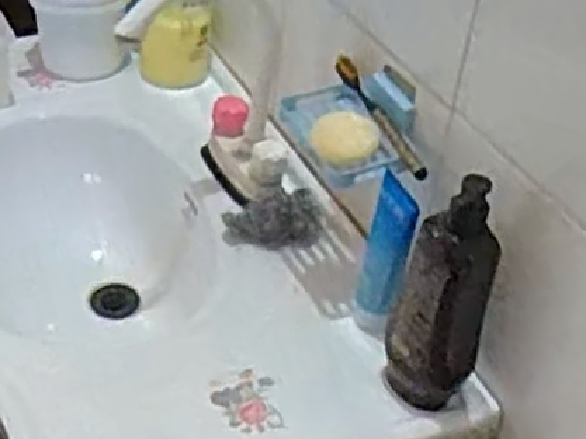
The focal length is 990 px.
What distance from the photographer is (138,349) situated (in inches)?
36.15

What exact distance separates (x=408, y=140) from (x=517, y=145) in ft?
0.417

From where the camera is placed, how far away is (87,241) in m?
1.136

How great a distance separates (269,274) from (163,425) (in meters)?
0.226

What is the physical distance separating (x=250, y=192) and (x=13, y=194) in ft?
0.971

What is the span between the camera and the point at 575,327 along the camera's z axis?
0.838 m

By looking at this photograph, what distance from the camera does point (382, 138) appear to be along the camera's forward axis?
2.915 feet

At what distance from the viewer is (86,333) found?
113.2cm

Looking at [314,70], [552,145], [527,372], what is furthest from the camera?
[314,70]

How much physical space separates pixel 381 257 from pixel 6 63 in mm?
599

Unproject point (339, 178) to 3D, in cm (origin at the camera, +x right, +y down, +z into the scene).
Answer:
(4.0, -3.6, 88.8)

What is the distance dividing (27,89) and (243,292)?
0.468 m

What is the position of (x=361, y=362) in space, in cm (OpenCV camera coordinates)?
(6.2, 13.0, 90.3)

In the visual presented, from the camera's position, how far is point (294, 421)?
2.751ft

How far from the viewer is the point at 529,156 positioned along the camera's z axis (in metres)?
0.794

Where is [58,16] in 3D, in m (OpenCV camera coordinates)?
(-0.290, -0.253, 1.213)

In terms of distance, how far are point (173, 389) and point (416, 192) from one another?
0.270 meters

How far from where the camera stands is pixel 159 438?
32.05 inches

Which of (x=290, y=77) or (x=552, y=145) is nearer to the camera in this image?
(x=552, y=145)

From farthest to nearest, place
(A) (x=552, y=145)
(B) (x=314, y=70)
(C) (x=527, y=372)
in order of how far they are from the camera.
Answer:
(B) (x=314, y=70) > (C) (x=527, y=372) > (A) (x=552, y=145)

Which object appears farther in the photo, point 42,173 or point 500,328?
point 42,173

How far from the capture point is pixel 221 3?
46.13 inches
